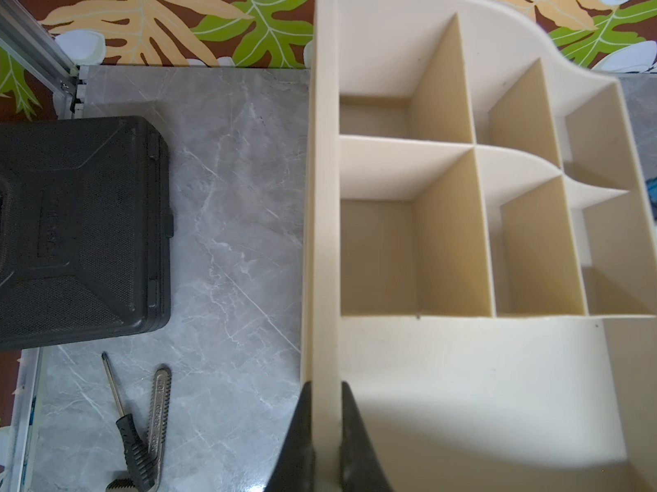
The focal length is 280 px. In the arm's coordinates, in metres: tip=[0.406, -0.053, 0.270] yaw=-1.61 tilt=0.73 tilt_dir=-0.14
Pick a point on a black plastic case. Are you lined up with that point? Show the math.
Black plastic case: at (69, 181)
Spot straight below the gripper: (305, 342)
Error right in the image: about -0.257 m
Error up in the image: about 0.161 m
Image right, in the arm's axes = (cos(yaw), sin(yaw)) = (cos(-1.61), sin(-1.61)) = (-0.039, -0.999)
Image up, in the arm's axes = (-sin(yaw), cos(yaw)) = (0.999, -0.039)
Move = error right * image right + error up * image up = -0.257 * (-0.039, -0.999) + 0.161 * (0.999, -0.039) = (0.171, 0.250) m
New position = tip + move = (0.406, -0.053) + (0.171, 0.250) = (0.577, 0.197) m
Length of the move = sqrt(0.171^2 + 0.250^2) = 0.303 m
Lined up (within 0.02 m)? 0.303 >= 0.02, so no
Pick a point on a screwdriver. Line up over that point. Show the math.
Screwdriver: at (135, 449)
Spot straight below the gripper: (305, 342)
Error right in the image: about -0.177 m
Error up in the image: about -0.098 m
Image right, in the arm's axes = (cos(yaw), sin(yaw)) = (cos(-1.61), sin(-1.61)) = (-0.039, -0.999)
Image up, in the arm's axes = (-sin(yaw), cos(yaw)) = (0.999, -0.039)
Move = error right * image right + error up * image up = -0.177 * (-0.039, -0.999) + (-0.098) * (0.999, -0.039) = (-0.091, 0.181) m
New position = tip + move = (0.406, -0.053) + (-0.091, 0.181) = (0.315, 0.128) m
Length of the move = sqrt((-0.091)^2 + 0.181^2) = 0.203 m
Lined up to begin with (within 0.02 m)? 0.203 >= 0.02, so no
